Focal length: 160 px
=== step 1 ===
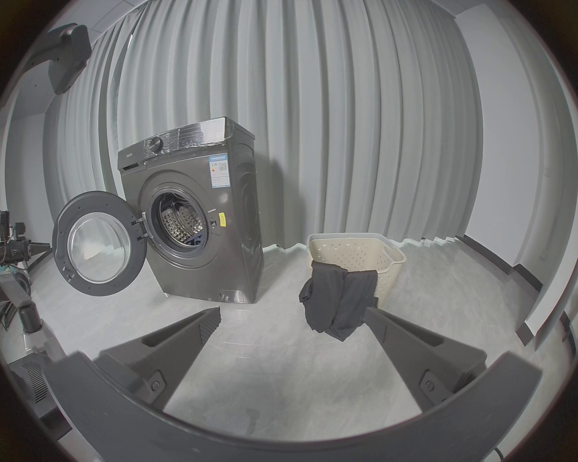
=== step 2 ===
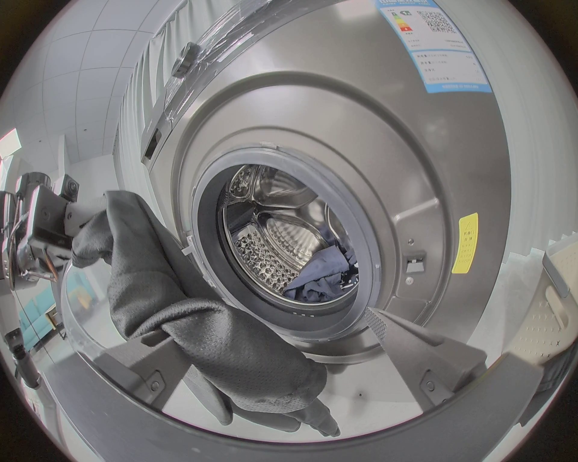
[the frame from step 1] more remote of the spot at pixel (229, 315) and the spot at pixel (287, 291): the spot at pixel (287, 291)
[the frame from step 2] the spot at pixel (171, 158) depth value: 0.22 m
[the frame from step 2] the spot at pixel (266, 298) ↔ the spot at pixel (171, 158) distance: 0.35 m
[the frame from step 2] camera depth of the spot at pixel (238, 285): 0.34 m
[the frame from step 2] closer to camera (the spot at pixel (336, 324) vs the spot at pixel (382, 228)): the spot at pixel (382, 228)
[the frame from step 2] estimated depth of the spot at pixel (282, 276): 0.52 m
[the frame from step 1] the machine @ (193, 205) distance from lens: 0.54 m
